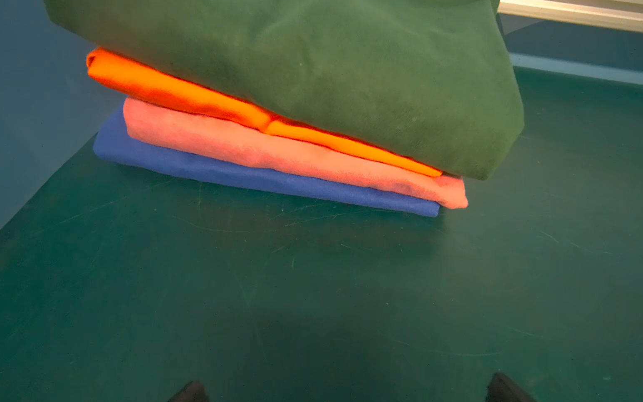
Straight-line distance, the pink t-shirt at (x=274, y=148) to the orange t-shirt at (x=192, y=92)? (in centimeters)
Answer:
roughly 5.2cm
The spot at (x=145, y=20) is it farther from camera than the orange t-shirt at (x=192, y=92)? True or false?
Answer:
false
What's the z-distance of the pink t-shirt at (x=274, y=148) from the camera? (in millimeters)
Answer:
roughly 179mm
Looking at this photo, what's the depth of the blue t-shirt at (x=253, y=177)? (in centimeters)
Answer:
roughly 19.7cm
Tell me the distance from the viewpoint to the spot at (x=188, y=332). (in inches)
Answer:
roughly 6.2in
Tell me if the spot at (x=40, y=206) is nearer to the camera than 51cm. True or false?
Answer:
true
